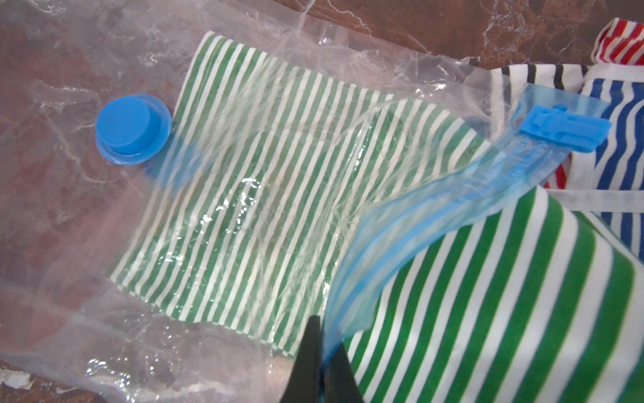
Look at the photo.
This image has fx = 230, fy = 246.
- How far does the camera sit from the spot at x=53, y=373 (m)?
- 0.162 m
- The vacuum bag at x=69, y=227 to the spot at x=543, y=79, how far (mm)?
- 374 mm
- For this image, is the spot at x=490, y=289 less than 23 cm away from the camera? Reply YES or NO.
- YES
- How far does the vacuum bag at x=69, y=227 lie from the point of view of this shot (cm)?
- 16.7 cm
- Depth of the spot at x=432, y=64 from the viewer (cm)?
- 19.1 cm
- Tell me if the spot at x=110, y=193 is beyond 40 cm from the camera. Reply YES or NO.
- NO
